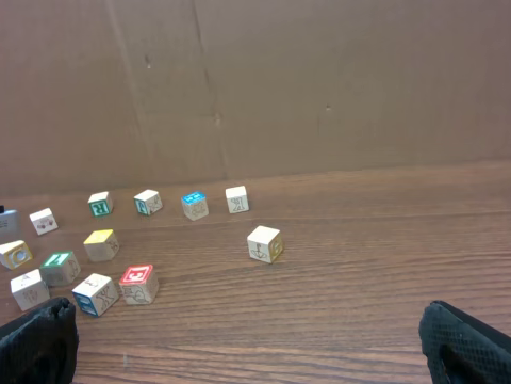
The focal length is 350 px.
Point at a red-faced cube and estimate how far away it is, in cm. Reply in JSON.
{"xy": [137, 283], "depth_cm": 36.4}
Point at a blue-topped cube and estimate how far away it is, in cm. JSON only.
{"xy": [196, 207], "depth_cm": 52.6}
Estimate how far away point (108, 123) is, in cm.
64.9
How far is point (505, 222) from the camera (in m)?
0.41
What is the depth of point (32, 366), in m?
0.08
